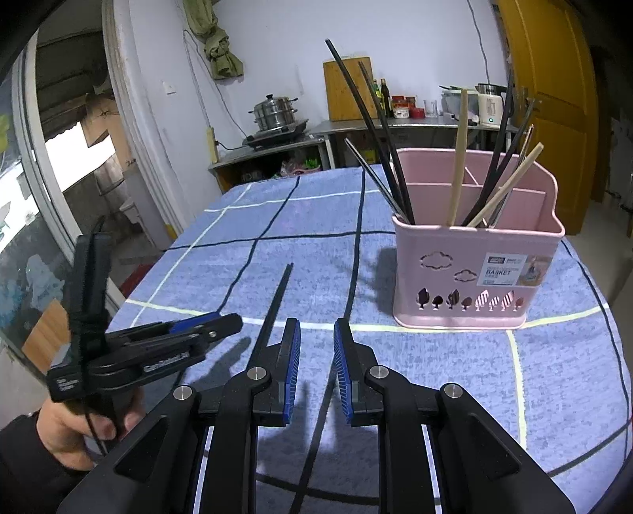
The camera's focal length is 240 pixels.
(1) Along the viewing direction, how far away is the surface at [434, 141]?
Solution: 50.4 in.
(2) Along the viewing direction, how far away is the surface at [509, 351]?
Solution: 6.2 in.
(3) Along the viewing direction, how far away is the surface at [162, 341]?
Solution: 5.3 in.
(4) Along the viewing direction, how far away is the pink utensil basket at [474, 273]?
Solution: 6.2 in.
